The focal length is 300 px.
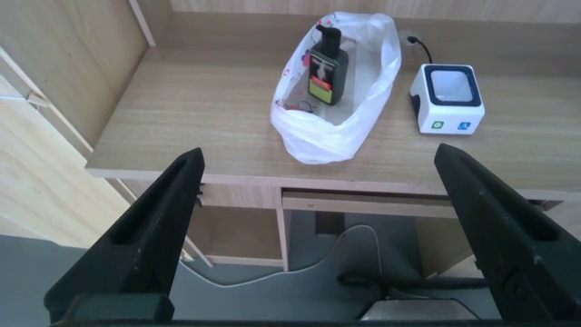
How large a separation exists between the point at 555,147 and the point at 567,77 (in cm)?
21.4

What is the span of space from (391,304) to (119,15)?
3.056 ft

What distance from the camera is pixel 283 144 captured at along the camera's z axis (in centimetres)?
51.6

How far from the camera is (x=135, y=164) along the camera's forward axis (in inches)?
19.39

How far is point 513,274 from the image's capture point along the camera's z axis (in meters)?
0.08

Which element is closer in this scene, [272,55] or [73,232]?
[272,55]

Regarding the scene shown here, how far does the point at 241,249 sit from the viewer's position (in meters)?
1.01

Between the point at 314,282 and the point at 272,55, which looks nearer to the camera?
the point at 272,55

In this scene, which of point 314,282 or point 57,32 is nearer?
point 57,32

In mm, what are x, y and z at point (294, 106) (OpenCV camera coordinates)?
(10, -118, 563)

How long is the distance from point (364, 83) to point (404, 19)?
0.910ft

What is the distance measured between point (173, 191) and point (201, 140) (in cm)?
44.0

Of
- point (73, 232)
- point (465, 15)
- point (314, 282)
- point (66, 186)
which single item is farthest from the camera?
point (314, 282)

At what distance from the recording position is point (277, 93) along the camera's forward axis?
447 mm

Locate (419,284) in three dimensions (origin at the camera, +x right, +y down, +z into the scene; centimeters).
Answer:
(46.2, 40.5, 106.7)

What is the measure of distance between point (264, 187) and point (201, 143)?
13.2 centimetres

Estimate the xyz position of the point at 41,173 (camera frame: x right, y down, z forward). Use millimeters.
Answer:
(-506, 7, 613)

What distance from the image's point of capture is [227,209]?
3.569 ft

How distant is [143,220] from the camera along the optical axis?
0.09m

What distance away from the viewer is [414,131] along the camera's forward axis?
536mm

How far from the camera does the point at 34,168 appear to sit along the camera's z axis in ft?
1.96

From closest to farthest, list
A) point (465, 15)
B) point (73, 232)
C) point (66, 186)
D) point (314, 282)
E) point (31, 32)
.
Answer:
point (31, 32) < point (66, 186) < point (465, 15) < point (73, 232) < point (314, 282)

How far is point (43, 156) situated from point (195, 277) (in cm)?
67.7
